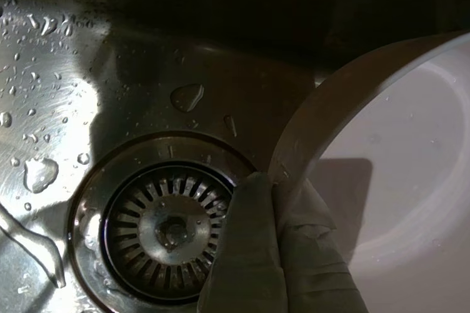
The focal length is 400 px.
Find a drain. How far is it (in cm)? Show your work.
Pixel: (164, 224)
Opposite edges: (145, 296), (179, 164)
Size in the image = sqrt((179 - 145)**2 + (296 - 164)**2) = 136 px
Physical size ~ 7.9 cm
Depth = focal length * physical size / size in the image = 400 * 7.9 / 136 = 23.2 cm
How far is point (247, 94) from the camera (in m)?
0.235
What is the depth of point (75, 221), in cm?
21.9
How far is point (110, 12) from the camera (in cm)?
19.8
